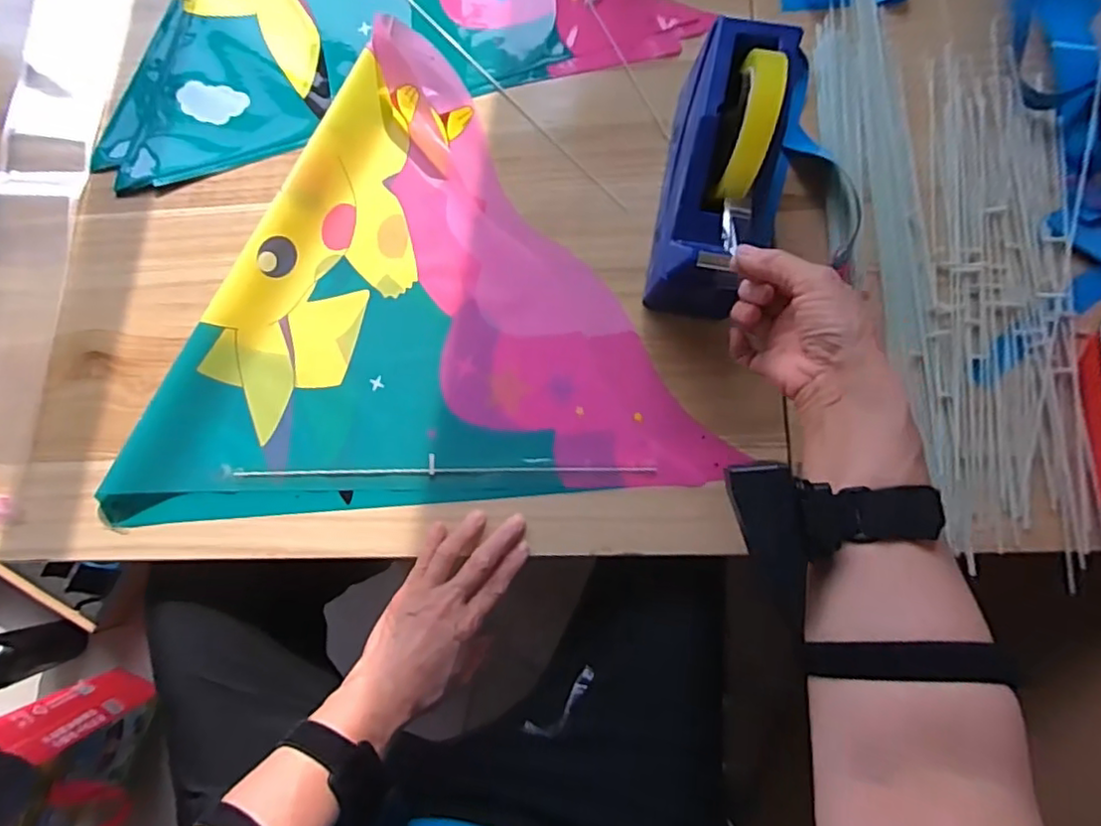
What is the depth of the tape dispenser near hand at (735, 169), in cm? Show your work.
Endpoints: (758, 20), (693, 317)
True span ≈ 23.4 cm
Span in the image = √((758 - 693)² + (317 - 20)²) = 304 px
Focal length ≈ 620 px
Distance from the camera = focal length × true span / span in the image = 620 × 23.4 / 304 = 47.7 cm
